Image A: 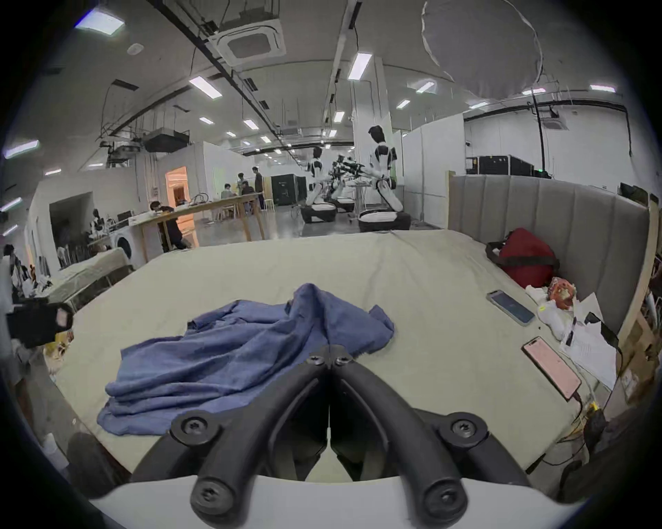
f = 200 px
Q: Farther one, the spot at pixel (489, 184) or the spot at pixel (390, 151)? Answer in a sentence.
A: The spot at pixel (390, 151) is further.
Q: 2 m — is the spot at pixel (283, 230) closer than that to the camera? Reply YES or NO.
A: NO.
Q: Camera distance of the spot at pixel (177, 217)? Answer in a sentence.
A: That's 1.69 m.
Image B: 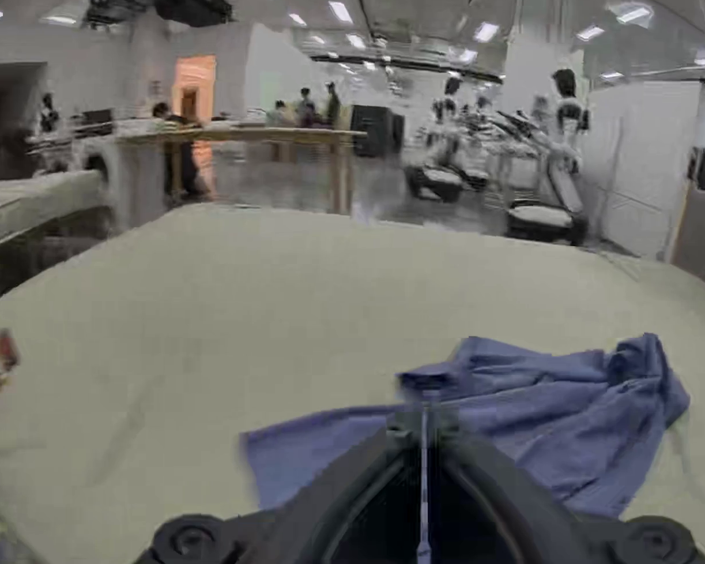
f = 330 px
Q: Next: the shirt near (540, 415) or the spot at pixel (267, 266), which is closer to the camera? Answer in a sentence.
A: It's the shirt near (540, 415).
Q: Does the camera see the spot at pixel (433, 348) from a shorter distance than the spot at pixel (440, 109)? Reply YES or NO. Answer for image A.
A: YES.
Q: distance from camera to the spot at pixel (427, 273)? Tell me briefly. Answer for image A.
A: 0.56 m, roughly.
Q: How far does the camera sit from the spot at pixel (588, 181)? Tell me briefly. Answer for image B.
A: About 2.99 m.
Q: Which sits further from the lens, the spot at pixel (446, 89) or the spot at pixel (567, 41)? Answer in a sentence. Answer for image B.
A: It's the spot at pixel (567, 41).
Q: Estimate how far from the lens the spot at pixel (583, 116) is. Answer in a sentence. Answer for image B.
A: Its depth is about 1.83 m.
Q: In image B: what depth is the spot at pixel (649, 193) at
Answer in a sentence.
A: It's 2.02 m away.
